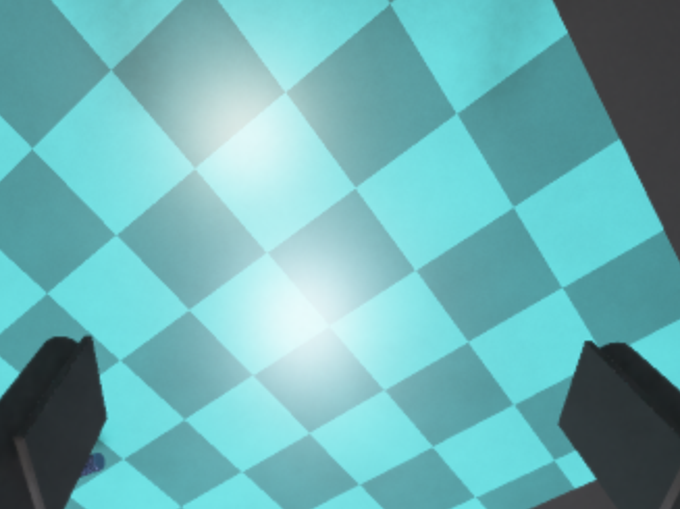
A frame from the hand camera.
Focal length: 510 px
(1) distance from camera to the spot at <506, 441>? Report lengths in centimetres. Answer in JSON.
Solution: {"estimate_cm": 22.5}
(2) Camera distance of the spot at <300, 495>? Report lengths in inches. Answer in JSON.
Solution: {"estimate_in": 9.0}
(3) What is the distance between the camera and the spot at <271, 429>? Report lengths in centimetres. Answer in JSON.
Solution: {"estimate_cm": 21.3}
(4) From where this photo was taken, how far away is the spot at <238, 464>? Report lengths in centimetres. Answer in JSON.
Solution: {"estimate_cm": 22.0}
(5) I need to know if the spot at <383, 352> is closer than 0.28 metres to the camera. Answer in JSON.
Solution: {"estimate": true}
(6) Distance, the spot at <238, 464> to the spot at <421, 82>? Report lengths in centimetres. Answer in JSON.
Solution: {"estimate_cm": 17.3}
